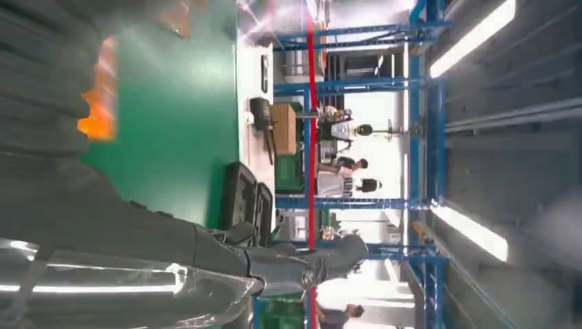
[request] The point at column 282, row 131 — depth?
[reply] 52.3in
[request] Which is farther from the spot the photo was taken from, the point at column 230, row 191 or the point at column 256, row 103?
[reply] the point at column 256, row 103
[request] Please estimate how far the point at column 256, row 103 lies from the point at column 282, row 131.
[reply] 8.4in
